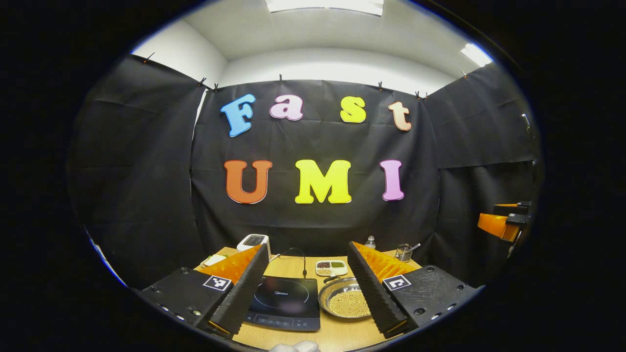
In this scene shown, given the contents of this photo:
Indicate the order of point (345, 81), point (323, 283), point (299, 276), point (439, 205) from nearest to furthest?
point (323, 283) → point (299, 276) → point (439, 205) → point (345, 81)

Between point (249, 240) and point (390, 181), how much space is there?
2.968 feet

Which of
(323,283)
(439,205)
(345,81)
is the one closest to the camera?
(323,283)

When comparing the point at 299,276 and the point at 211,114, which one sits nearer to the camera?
the point at 299,276

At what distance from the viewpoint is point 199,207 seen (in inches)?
32.67

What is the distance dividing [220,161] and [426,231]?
1.575 metres

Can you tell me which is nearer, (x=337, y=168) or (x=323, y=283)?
(x=323, y=283)

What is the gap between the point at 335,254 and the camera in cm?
87.4

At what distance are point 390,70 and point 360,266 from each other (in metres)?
1.734

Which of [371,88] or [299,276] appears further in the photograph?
[371,88]

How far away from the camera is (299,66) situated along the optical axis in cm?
99.3

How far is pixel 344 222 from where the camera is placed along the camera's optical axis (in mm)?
897

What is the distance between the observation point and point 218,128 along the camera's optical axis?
90.7 cm

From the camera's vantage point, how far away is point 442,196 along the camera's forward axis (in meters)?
0.840

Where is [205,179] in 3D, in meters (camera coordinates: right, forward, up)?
(-0.696, 0.863, -0.005)

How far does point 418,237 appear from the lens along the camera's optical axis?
0.885 m

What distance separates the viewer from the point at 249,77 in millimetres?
973

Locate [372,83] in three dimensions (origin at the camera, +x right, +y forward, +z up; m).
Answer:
(0.509, 0.998, 0.896)

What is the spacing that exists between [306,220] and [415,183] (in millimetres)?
796

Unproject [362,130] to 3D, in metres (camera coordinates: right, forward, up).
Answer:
(0.337, 0.957, 0.368)

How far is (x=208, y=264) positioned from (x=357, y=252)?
730 millimetres

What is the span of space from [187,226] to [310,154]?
37.92 inches

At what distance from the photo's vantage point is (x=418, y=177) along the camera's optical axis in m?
0.918
